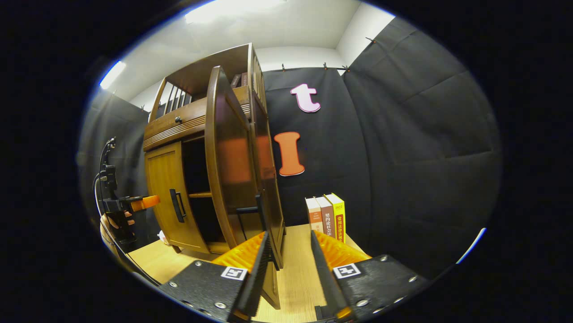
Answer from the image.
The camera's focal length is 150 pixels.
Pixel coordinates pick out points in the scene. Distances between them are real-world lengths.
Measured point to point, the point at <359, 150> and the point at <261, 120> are 77 cm apart.
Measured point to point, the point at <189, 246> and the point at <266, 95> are 123 cm apart.
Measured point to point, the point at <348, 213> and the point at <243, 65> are 137 cm apart.
